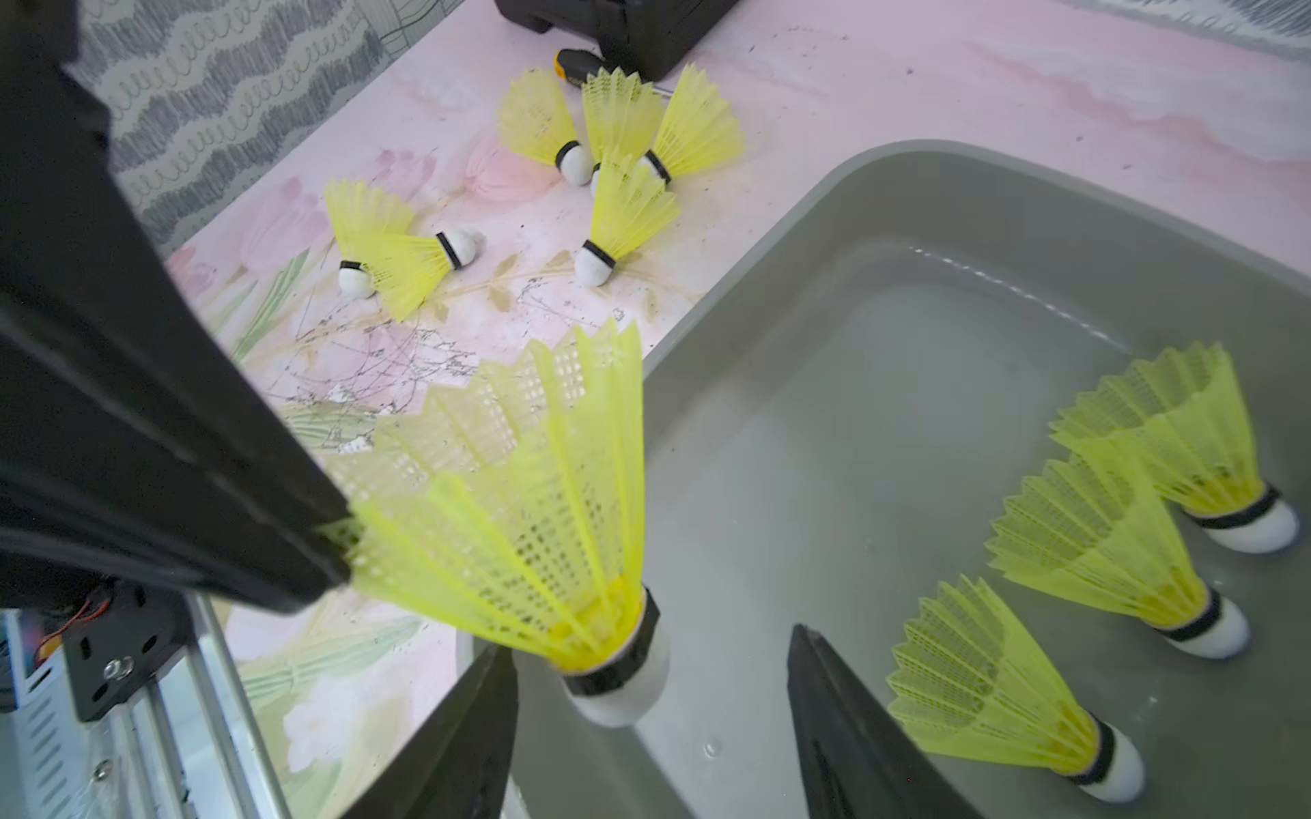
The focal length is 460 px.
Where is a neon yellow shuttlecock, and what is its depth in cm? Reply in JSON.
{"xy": [994, 709], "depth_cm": 16.0}
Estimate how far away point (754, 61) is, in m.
0.384
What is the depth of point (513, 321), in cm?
33.5
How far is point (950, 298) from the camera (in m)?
0.269
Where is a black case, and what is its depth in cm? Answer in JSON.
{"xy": [644, 32], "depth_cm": 36.2}
